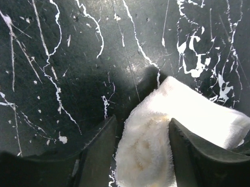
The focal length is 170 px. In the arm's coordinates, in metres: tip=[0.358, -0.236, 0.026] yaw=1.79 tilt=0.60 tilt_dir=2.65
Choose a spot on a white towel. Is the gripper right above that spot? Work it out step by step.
White towel: at (149, 148)
Going straight down, the gripper lands at: (141, 119)
Error right in the image: about -0.005 m, ignoring height (the point only appears right of the landing spot because of the viewpoint)
Error up in the image: about -0.009 m
Image right, in the arm's axes = (cos(yaw), sin(yaw)) = (cos(1.79), sin(1.79)) = (-0.217, 0.976)
Image up, in the arm's axes = (-sin(yaw), cos(yaw)) = (-0.976, -0.217)
Move = error right * image right + error up * image up = -0.005 * (-0.217, 0.976) + (-0.009) * (-0.976, -0.217) = (0.010, -0.003) m
Goal = tip + move = (0.358, -0.236) + (0.010, -0.003) = (0.368, -0.239) m
Length of the move = sqrt(0.010^2 + (-0.003)^2) = 0.010 m
Lined up (within 0.02 m)? 0.010 < 0.02, so yes
